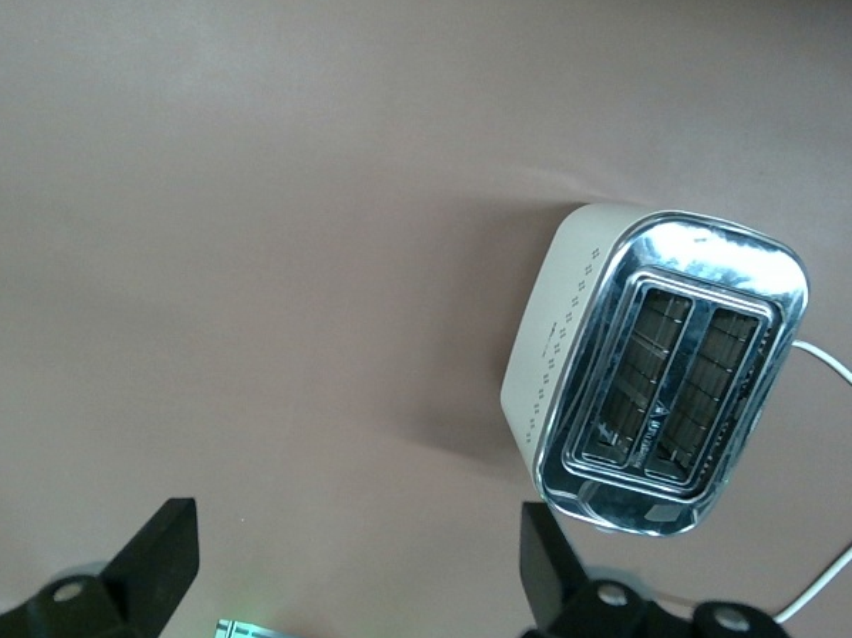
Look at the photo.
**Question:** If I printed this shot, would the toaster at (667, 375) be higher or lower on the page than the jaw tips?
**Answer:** higher

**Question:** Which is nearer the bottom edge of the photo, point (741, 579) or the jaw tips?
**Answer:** point (741, 579)

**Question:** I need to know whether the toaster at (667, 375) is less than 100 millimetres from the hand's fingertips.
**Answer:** no

